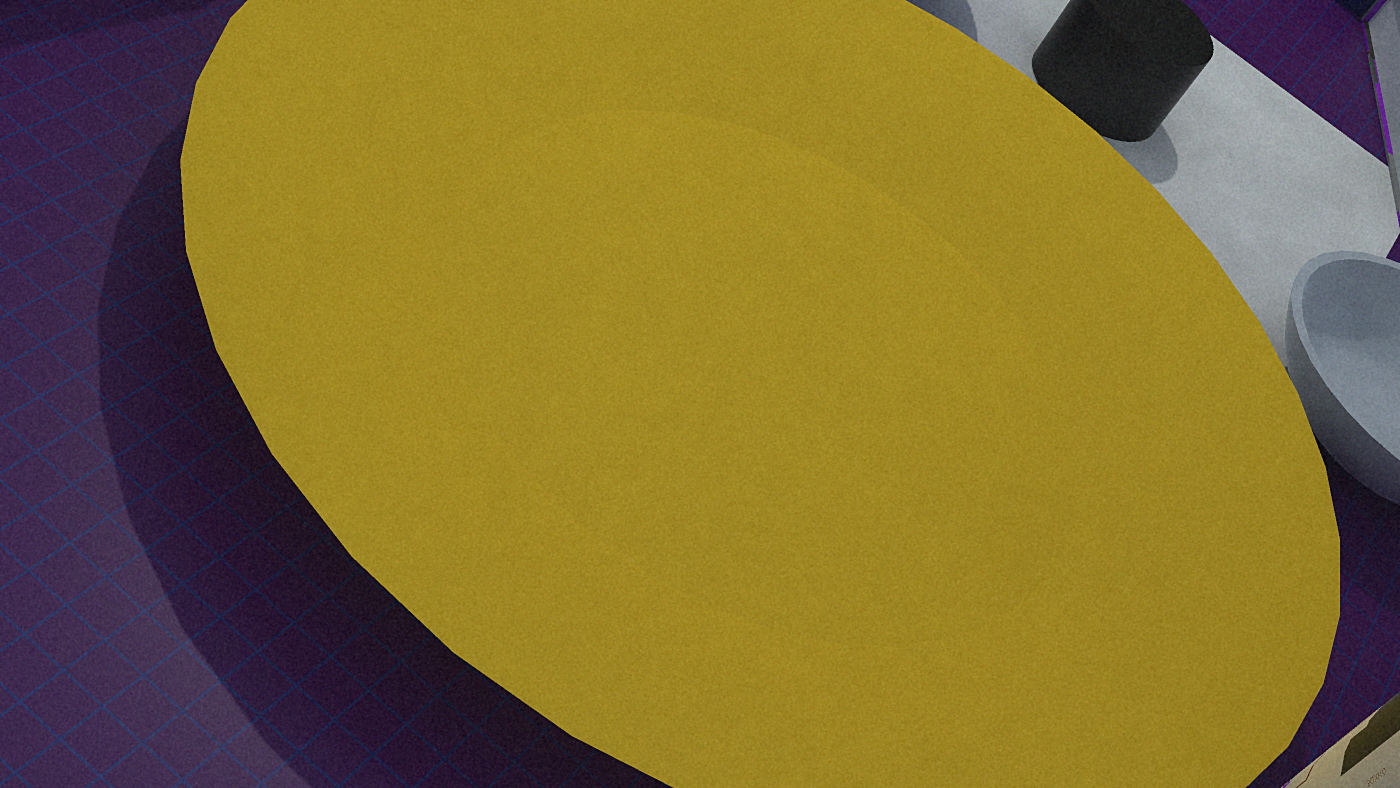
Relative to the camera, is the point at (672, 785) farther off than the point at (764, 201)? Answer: no
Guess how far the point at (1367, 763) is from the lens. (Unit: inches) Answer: 12.2 inches
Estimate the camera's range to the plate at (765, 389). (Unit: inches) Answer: 15.1 inches
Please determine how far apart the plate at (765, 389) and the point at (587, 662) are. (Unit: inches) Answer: 3.9 inches
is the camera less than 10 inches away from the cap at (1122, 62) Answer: no
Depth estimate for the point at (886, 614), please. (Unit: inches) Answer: 14.0 inches
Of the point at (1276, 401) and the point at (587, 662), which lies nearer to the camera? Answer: the point at (587, 662)
